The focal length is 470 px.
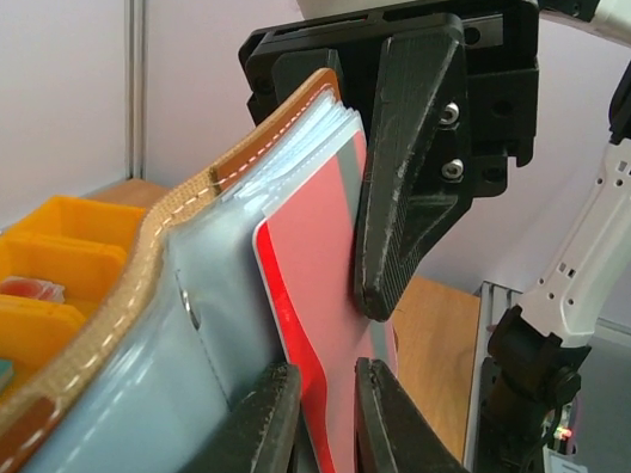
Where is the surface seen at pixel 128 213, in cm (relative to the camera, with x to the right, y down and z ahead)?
(-26.6, -3.4, 66.9)

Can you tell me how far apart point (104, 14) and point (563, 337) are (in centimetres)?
82.8

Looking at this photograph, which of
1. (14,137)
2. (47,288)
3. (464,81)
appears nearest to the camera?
(464,81)

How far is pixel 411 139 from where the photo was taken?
118 millimetres

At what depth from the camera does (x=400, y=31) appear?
0.440ft

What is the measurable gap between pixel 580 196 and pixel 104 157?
0.833 metres

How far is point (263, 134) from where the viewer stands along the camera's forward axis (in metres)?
0.089

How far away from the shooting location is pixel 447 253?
0.806 m

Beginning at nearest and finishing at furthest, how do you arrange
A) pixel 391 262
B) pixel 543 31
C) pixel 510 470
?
pixel 391 262 < pixel 510 470 < pixel 543 31

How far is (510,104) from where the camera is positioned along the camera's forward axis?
153 millimetres

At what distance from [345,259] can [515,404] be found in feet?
1.536

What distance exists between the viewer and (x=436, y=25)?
132mm

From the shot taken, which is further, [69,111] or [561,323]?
[69,111]

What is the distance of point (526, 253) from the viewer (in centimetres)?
76.4

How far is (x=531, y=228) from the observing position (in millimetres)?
743

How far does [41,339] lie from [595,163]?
0.742m

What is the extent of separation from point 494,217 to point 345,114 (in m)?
0.700

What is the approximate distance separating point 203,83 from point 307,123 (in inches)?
31.73

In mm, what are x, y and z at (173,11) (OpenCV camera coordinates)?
(-248, -395, 805)

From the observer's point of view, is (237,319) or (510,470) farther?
(510,470)

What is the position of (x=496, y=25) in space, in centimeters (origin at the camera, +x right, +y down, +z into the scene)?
(5.6, -6.5, 14.0)

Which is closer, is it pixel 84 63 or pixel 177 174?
pixel 84 63

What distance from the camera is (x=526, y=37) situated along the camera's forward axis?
5.52 inches
